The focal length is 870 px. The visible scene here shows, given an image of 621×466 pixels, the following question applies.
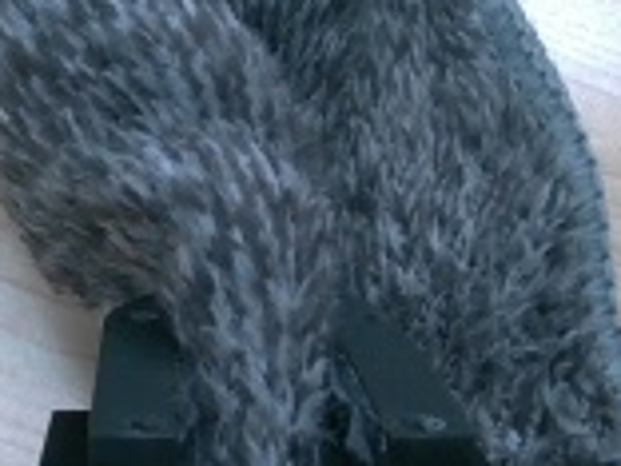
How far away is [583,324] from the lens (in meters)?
0.114

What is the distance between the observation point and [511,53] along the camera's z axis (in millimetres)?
141

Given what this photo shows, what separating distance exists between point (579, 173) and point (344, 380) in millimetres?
60

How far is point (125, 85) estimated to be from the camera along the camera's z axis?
95 mm

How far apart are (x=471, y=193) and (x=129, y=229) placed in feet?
0.163

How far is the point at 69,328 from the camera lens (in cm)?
13.9

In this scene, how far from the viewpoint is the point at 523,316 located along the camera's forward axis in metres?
0.113

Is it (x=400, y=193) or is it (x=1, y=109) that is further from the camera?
(x=400, y=193)

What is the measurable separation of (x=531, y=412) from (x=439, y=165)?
3.5 cm

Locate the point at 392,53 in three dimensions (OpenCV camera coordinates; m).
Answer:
(0.011, -0.026, 0.136)

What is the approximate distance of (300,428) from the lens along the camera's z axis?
0.083m

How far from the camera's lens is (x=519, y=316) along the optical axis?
11.3cm

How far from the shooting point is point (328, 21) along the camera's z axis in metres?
0.131

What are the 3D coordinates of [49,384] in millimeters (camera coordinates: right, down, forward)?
(-42, 24, 133)

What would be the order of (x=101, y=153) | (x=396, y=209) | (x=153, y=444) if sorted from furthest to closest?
(x=396, y=209) → (x=101, y=153) → (x=153, y=444)

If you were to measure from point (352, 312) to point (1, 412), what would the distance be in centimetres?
6.5

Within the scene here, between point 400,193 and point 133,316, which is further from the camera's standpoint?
point 400,193

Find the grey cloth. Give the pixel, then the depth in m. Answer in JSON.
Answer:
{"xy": [288, 213], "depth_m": 0.092}
